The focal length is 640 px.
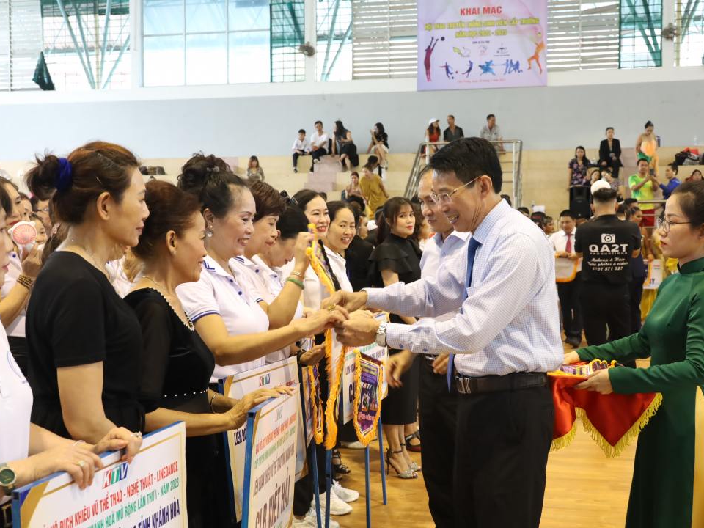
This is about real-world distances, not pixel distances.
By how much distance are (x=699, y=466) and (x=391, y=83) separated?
1371 centimetres

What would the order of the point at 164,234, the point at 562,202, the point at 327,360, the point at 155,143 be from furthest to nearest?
the point at 155,143
the point at 562,202
the point at 327,360
the point at 164,234

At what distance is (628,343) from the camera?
2440 mm

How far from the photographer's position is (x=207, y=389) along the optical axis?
1.83 metres

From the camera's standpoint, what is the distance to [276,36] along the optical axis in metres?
15.4

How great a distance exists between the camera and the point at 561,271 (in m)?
7.75

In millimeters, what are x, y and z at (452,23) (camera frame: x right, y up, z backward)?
(2187, 5262, -13904)

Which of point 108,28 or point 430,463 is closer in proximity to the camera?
point 430,463

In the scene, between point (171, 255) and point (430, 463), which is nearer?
point (171, 255)

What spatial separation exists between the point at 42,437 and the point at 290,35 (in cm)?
1520

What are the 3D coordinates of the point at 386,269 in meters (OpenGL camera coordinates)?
(0.21, -0.03, -3.88)

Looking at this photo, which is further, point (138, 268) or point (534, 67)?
point (534, 67)

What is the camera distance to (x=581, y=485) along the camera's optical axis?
362 centimetres

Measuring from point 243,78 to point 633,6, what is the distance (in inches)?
359

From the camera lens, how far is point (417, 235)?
4766 mm

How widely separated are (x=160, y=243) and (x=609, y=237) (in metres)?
4.55

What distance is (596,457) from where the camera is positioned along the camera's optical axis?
4.12 meters

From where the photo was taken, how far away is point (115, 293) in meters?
1.48

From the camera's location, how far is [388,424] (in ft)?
12.4

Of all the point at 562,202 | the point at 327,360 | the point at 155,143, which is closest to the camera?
the point at 327,360

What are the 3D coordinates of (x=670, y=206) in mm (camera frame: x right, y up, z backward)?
(1124, 203, -2232)

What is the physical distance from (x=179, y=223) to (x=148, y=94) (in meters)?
15.5

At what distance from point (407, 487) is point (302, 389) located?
1.55 metres
